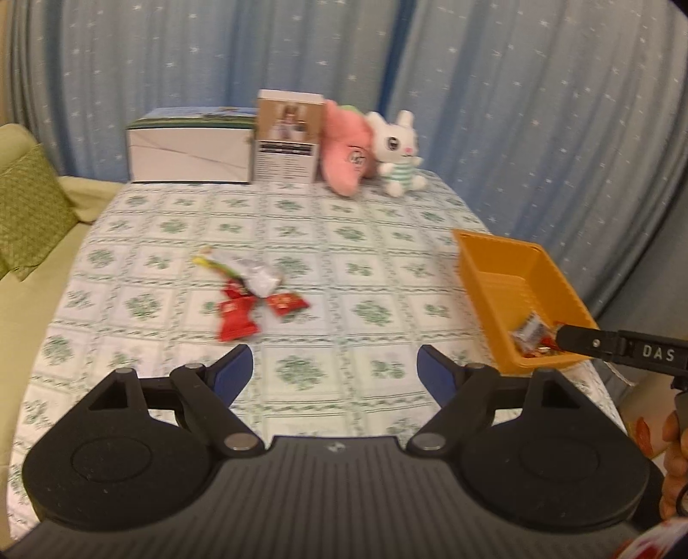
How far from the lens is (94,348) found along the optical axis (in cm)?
30.0

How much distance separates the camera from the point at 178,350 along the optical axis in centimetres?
33.4

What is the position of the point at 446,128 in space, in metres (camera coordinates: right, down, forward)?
(0.340, -0.439, 0.873)

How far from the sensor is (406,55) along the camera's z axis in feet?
2.282

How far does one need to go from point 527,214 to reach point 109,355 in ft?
4.102

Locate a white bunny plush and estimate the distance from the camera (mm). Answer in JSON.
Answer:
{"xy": [398, 151], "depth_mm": 654}

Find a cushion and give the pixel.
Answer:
[30, 215]

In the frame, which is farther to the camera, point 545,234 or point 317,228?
point 545,234

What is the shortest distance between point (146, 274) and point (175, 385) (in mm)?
397

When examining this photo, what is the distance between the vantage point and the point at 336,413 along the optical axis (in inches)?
12.40

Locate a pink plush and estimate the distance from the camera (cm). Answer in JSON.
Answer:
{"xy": [346, 151], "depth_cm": 67.1}

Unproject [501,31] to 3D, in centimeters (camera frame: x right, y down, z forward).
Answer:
(48.6, -70.7, 64.9)

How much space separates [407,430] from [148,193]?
0.625m

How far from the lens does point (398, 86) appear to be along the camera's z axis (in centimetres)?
75.3

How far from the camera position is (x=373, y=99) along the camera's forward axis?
781 millimetres

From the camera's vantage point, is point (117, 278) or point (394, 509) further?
point (117, 278)

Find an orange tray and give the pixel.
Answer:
(482, 267)

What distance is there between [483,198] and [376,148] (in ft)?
1.801

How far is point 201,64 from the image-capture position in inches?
29.90

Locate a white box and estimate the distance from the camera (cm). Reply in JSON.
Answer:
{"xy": [189, 151], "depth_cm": 57.9}

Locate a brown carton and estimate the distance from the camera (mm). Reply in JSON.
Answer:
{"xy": [288, 138], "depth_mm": 626}

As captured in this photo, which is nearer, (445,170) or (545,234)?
(445,170)

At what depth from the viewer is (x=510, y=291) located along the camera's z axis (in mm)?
526
